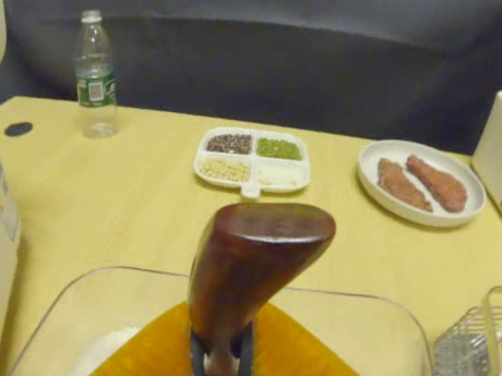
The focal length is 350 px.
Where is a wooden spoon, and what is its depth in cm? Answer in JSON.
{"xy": [258, 247], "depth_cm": 7.4}
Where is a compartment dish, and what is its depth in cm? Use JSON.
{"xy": [251, 159], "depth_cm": 47.5}
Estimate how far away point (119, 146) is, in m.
0.510
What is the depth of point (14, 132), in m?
0.541
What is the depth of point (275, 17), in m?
0.591
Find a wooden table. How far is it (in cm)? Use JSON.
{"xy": [128, 199], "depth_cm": 39.3}
